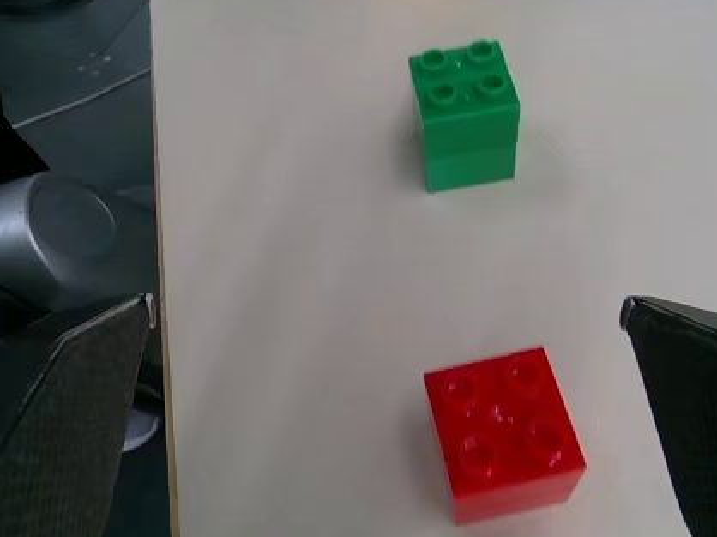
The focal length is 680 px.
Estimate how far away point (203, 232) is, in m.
0.24
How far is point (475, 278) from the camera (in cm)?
21.5
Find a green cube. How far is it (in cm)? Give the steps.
Position in the image: (469, 105)
Endpoints: (459, 49), (478, 182)
Size in pixels = √((478 − 459)² + (182 − 49)²) = 134 px
Actual size ≈ 4.4 cm
Distance from the camera = focal length × actual size ÷ size in pixels = 680 × 4.4 ÷ 134 = 22.3 cm
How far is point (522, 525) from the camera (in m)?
0.17
